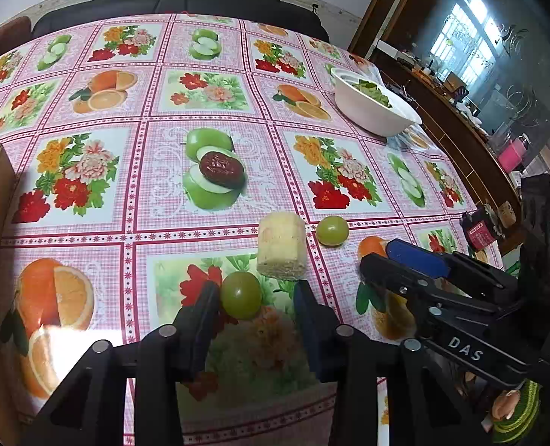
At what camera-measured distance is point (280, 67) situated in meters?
0.309

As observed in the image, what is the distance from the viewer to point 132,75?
0.652ft

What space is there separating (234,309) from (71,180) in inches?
6.02

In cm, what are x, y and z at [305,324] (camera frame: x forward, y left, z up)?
(9.1, -1.4, -4.3)

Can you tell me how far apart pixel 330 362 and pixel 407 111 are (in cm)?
36.6

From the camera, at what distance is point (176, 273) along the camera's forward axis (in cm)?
12.3

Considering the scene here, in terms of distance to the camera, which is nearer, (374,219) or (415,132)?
(374,219)

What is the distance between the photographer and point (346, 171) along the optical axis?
0.228m

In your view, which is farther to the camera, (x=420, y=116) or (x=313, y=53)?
(x=420, y=116)

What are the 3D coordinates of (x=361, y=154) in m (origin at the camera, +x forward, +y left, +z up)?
(0.254, -0.103, 0.081)

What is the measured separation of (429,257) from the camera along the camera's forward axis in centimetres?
15.6

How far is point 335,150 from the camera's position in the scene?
0.238 m

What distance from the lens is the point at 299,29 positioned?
103.0 centimetres

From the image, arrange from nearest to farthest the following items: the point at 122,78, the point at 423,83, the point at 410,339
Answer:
the point at 410,339
the point at 122,78
the point at 423,83

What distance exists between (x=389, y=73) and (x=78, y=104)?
1.350 m

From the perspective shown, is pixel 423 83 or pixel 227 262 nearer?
pixel 227 262

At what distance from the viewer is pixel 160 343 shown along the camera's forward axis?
0.214 feet

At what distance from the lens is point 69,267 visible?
0.096 meters

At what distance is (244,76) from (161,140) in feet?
0.558

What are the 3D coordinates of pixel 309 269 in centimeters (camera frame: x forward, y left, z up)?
(15.4, -2.4, -3.1)

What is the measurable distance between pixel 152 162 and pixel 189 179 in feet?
0.113

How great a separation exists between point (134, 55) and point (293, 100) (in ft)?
0.755

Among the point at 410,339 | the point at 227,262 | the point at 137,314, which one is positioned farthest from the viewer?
the point at 227,262
